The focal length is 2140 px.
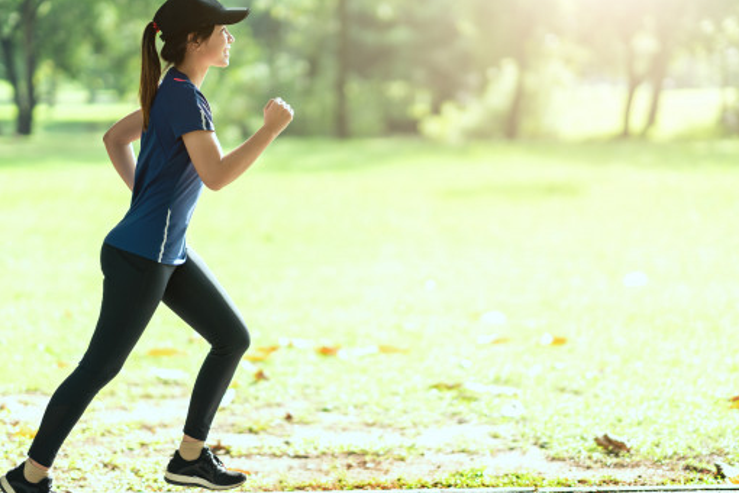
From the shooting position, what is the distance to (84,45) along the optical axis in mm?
77927

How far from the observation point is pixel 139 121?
743 centimetres

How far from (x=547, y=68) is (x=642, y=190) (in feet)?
137

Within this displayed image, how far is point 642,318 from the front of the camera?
16111mm

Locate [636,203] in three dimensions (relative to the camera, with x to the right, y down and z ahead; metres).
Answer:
(4.05, -0.65, 32.40)

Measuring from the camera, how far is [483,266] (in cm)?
2259

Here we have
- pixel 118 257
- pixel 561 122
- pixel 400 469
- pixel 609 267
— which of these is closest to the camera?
pixel 118 257

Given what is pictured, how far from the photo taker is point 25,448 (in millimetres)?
9470

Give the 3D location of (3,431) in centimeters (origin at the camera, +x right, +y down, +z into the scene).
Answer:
(-171, 86, 996)

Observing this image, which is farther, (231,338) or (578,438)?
(578,438)

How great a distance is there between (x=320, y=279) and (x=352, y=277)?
1.07 feet

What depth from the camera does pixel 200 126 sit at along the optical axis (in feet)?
22.2

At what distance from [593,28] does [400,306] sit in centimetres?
5260

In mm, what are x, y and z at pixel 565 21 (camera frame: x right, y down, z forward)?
(6393, -7336, 69651)

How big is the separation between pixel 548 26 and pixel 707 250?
45431mm

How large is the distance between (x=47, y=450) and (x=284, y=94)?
70.4 m

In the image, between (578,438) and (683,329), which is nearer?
(578,438)

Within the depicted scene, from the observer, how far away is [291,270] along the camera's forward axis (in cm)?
2215

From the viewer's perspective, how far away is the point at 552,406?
36.0 ft

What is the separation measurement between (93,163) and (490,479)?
3861cm

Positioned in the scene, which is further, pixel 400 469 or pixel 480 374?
pixel 480 374

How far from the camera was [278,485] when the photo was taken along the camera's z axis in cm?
863

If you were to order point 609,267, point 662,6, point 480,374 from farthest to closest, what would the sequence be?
point 662,6 > point 609,267 > point 480,374
